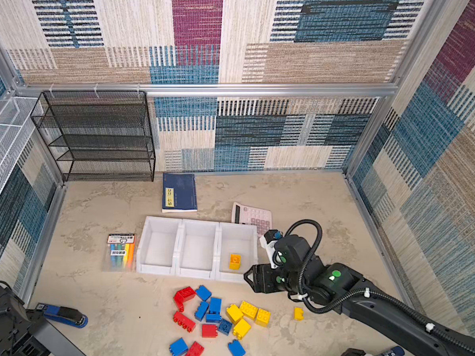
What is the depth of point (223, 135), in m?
1.14
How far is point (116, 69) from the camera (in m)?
0.92
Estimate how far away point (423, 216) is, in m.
0.88
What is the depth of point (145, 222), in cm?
98.6
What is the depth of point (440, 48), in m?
0.80
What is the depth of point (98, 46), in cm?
86.6
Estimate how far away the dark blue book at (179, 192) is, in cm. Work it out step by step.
Edges: (162, 192), (196, 192)
True span: about 12.7 cm
Apparent span = 196 - 162 = 34 px
Focal length: about 300 px
Depth = focal length * true span / apparent span = 300 * 12.7 / 34 = 112.1 cm
